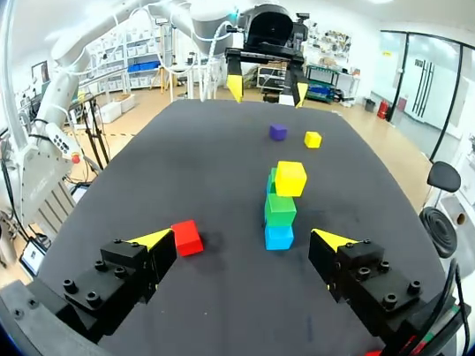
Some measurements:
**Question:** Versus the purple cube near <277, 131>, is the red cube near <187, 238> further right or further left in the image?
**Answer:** Left

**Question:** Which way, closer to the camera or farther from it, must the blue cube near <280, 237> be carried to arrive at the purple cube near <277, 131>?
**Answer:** Farther

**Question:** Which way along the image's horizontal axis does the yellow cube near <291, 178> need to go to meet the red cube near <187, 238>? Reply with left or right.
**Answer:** Left

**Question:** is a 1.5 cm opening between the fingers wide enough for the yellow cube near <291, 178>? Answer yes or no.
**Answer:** No

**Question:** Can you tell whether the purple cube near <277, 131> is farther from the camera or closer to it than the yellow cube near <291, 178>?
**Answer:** Farther

